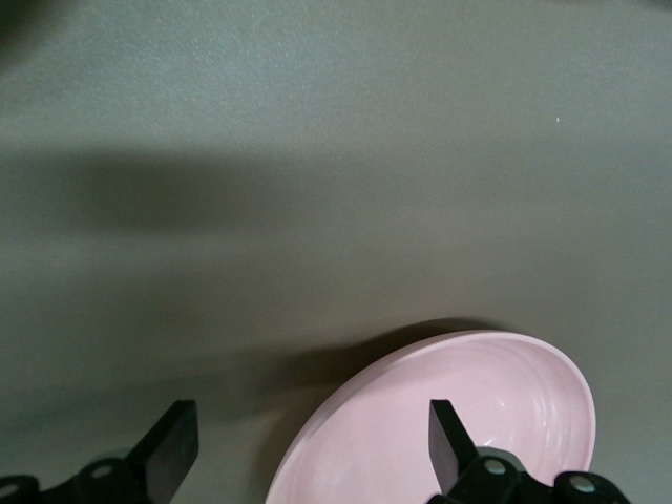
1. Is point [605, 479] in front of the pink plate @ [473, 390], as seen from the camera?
yes
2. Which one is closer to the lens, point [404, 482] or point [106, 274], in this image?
point [106, 274]
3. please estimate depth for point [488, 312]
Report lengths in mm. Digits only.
217
